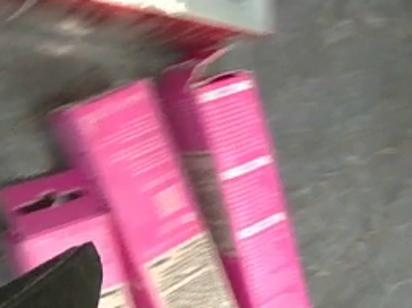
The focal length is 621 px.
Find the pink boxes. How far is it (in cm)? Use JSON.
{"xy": [154, 258], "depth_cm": 27.6}
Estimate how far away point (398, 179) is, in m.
0.422
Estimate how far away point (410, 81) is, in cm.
42.7
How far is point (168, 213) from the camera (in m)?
0.280
